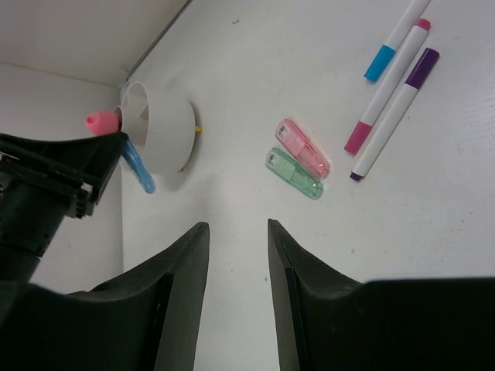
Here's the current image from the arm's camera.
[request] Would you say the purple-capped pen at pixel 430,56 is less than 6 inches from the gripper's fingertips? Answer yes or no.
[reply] no
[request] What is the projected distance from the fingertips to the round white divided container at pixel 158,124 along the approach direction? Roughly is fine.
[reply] I'd say 28 centimetres.
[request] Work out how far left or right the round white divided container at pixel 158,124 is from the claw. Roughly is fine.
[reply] Looks like 12 centimetres left.
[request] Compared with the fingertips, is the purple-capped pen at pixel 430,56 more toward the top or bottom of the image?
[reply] The purple-capped pen at pixel 430,56 is closer to the top edge than the fingertips.
